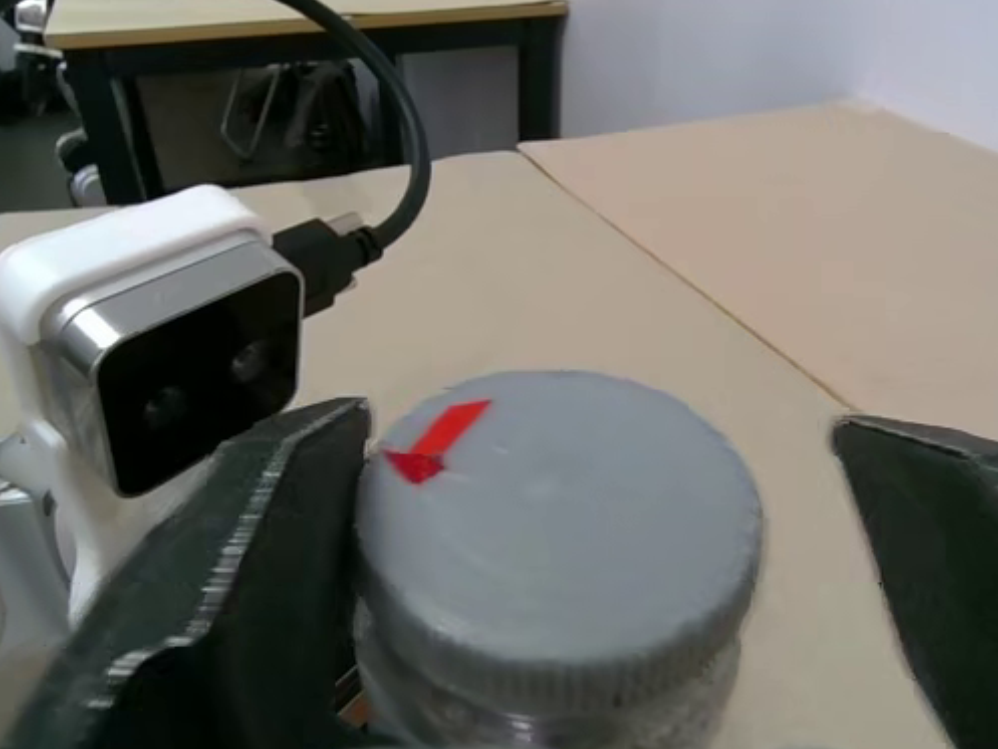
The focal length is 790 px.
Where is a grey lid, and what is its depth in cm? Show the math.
Location: (571, 569)
Endpoints: (360, 542), (760, 542)
Apparent size = 760 − 360 = 400 px
Real size ≈ 4.2 cm
Distance from the camera = focal length × real size / apparent size = 790 × 4.2 / 400 = 8.3 cm
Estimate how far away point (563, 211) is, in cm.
58.5
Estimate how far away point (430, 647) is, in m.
0.075
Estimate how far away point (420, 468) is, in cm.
9.1
